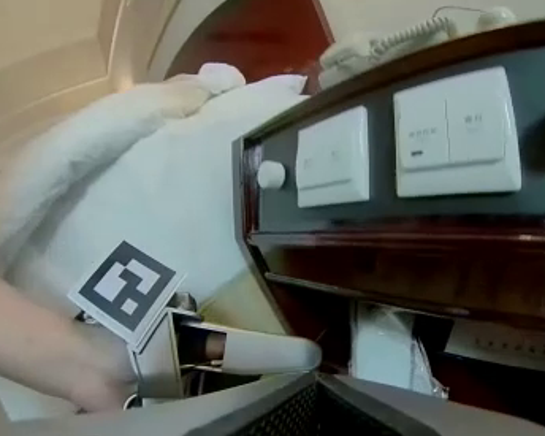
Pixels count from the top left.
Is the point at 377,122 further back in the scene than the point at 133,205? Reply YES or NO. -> NO
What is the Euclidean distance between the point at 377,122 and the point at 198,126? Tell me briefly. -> 0.305 metres or so.
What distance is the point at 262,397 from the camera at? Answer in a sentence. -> The depth is 0.070 metres.
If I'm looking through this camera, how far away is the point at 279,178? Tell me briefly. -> Close to 0.292 metres.
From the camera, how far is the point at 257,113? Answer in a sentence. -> The point at 257,113 sits about 0.480 metres away.
